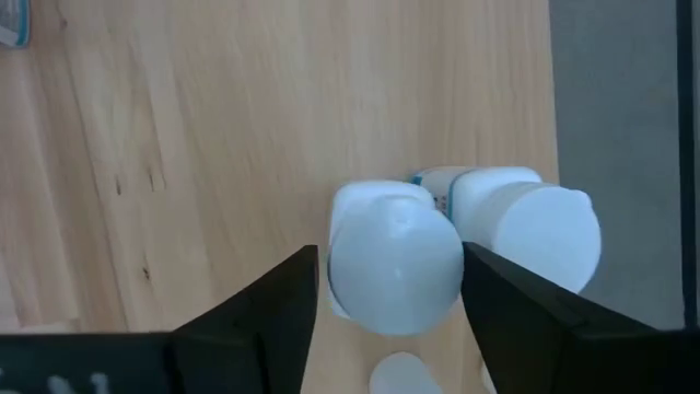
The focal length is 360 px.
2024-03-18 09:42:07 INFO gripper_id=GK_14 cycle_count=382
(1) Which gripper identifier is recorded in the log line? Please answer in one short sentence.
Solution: The recorded gripper identifier is GK_14.
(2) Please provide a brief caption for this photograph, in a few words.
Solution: Gripper above white-capped bottles
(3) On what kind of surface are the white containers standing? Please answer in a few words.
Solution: On a wooden surface
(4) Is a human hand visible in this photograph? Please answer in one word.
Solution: No
